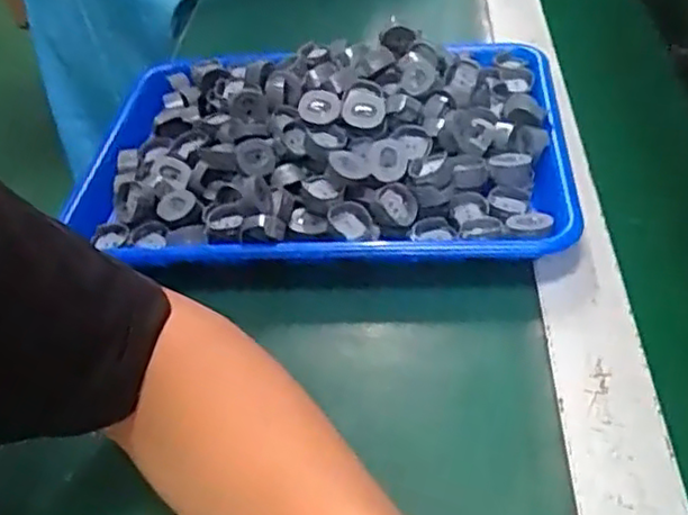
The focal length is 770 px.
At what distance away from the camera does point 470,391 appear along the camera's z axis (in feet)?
1.36

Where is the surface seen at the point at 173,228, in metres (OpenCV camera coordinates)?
(-0.108, -0.018, 0.495)

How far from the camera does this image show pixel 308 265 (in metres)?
0.49

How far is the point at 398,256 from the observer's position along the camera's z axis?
0.49 meters

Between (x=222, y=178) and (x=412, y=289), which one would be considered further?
(x=222, y=178)

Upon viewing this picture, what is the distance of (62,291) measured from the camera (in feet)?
1.00

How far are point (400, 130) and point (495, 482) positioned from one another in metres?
0.26

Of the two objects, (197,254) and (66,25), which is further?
(66,25)

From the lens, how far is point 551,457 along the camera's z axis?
0.38 m

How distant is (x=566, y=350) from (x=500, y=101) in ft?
0.77

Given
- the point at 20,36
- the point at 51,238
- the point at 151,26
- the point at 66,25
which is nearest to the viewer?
the point at 51,238

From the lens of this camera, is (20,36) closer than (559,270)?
No

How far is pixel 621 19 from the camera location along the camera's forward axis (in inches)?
32.26

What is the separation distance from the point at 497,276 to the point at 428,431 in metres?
0.12

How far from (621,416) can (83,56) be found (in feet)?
2.84

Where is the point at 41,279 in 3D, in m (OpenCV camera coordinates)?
(-0.115, 0.008, 0.298)

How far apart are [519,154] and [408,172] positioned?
0.272ft

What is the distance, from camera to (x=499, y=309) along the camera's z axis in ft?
1.49

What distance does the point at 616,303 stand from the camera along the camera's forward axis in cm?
44.7

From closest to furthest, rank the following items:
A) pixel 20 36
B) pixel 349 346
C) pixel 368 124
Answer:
pixel 349 346 → pixel 368 124 → pixel 20 36

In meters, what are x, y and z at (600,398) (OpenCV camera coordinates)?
(0.132, 0.073, 0.397)

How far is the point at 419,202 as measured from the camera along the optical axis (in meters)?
0.49

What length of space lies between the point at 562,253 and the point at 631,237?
0.240 feet
